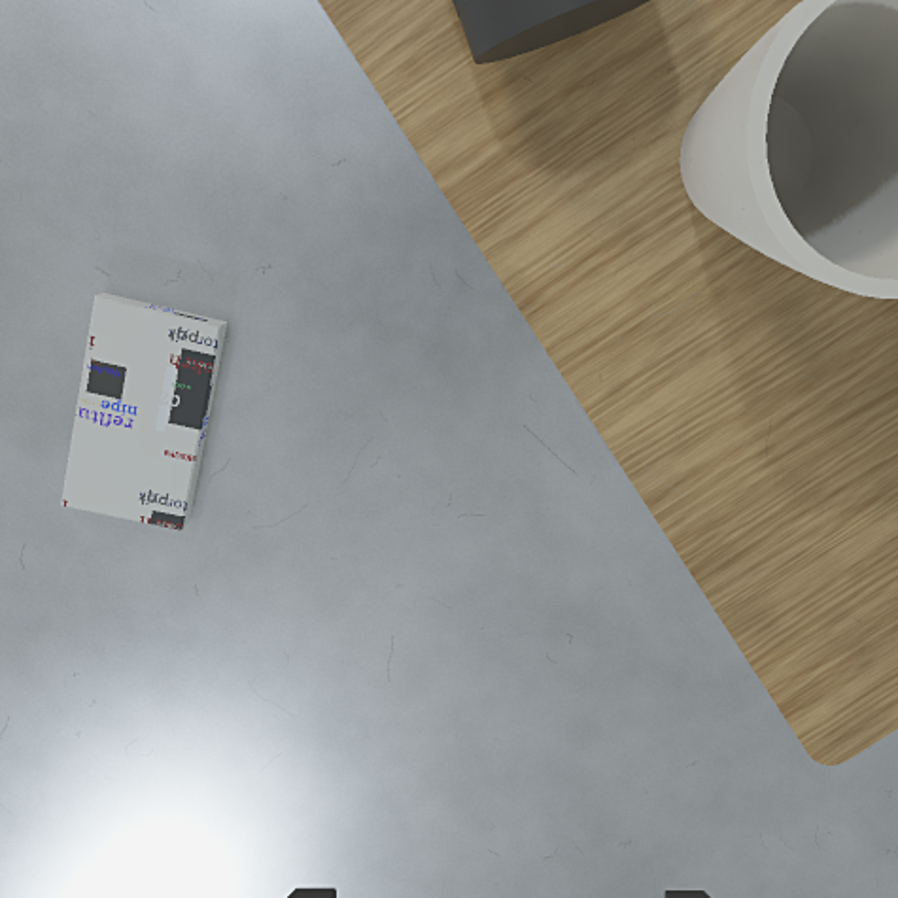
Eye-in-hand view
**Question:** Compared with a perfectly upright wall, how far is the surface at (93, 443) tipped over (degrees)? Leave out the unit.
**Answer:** 90

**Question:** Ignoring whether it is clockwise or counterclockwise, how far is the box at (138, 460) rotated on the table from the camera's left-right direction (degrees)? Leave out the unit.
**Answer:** 77

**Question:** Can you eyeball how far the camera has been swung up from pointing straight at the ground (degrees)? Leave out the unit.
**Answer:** 13

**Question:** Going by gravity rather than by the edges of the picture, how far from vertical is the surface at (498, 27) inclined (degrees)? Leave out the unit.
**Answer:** 40

